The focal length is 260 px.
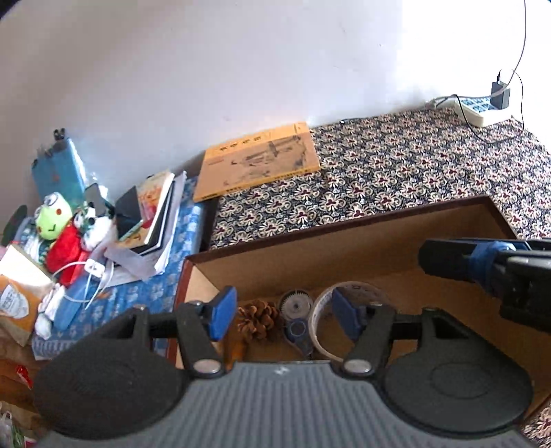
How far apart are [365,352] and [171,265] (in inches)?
16.33

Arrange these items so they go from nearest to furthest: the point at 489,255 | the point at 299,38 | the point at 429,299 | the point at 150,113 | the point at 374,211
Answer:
the point at 489,255
the point at 429,299
the point at 374,211
the point at 299,38
the point at 150,113

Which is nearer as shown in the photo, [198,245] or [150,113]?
[198,245]

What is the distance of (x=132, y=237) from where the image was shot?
0.465 metres

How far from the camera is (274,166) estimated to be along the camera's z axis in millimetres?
476

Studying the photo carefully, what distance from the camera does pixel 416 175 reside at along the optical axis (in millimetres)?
384

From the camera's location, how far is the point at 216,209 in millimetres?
483

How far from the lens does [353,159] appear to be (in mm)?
451

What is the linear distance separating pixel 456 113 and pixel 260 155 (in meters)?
0.482

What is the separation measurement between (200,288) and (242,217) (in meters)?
0.194

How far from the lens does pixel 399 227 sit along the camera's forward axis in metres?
0.227

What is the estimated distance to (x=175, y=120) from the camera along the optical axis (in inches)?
20.69

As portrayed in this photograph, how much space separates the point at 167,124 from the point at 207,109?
10.7 cm

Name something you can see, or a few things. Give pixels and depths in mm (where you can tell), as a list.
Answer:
- pine cone (258, 319): 263 mm
- blue-and-grey correction tape dispenser (297, 319): 245 mm
- power strip (482, 110): 409 mm
- clear tape roll (358, 287)
- yellow book (258, 169): 483 mm
- brown cardboard box (344, 226): 227 mm

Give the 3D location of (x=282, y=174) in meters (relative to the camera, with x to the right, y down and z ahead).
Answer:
(-0.004, -0.100, 0.457)

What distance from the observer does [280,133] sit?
544mm

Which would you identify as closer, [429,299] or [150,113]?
[429,299]

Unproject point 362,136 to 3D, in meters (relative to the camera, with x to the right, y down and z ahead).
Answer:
(0.163, -0.194, 0.494)
